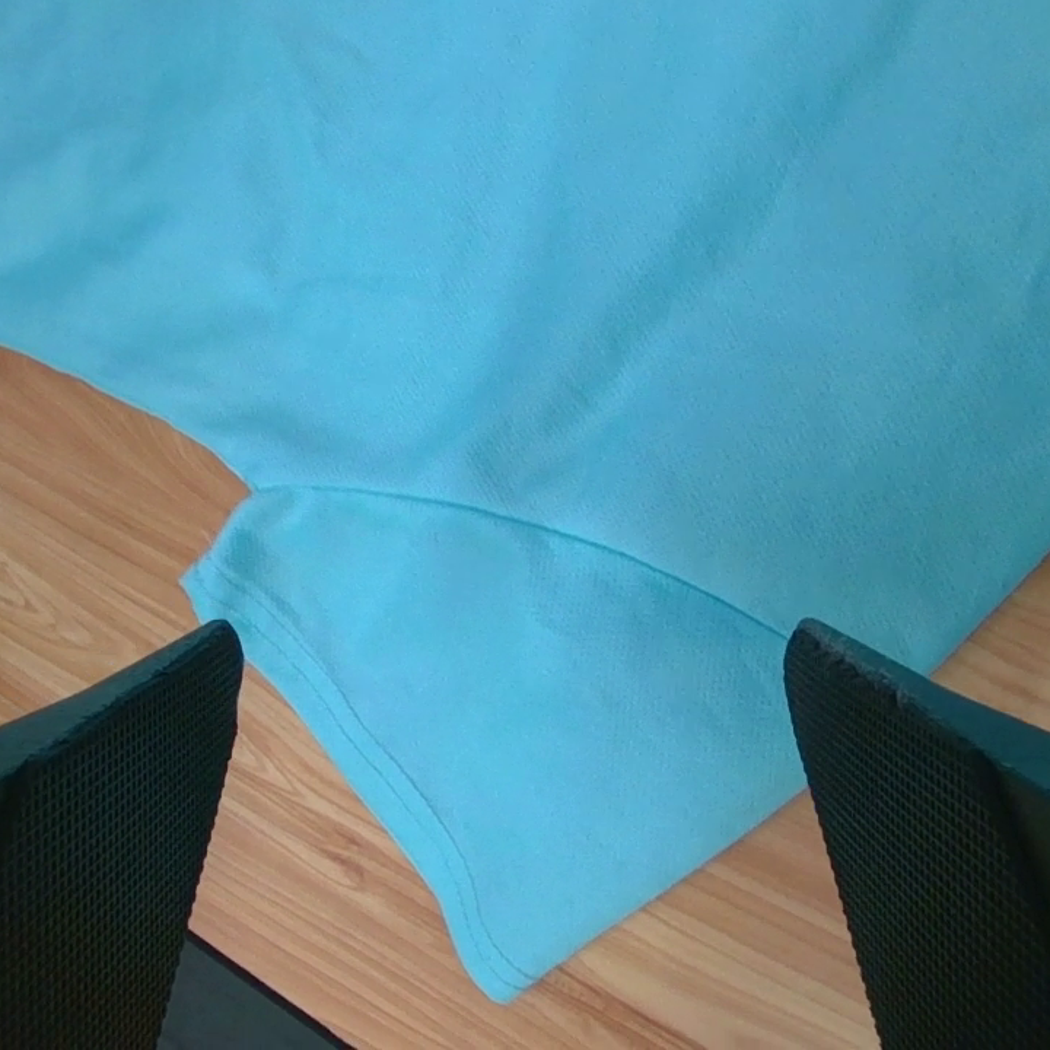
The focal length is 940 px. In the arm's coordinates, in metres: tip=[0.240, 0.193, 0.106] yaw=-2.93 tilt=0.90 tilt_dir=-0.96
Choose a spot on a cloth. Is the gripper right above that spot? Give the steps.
Cloth: pixel (673, 315)
Going straight down, the gripper lands at: (687, 565)
Gap right in the image ≈ -0.003 m
Gap up in the image ≈ 0.061 m
Image right, in the arm's axes = (cos(yaw), sin(yaw)) = (cos(-2.93), sin(-2.93)) = (-0.978, -0.210)
Image up, in the arm's axes = (-sin(yaw), cos(yaw)) = (0.210, -0.978)
Move = gap right × image right + gap up × image up = -0.003 × (-0.978, -0.210) + 0.061 × (0.210, -0.978) = (0.016, -0.059) m
New position = tip + move = (0.240, 0.193) + (0.016, -0.059) = (0.256, 0.134) m
Distance to move = √(0.016² + (-0.059)²) = 0.061 m
Lined up (within 0.02 m)? 0.061 ≥ 0.02, so no
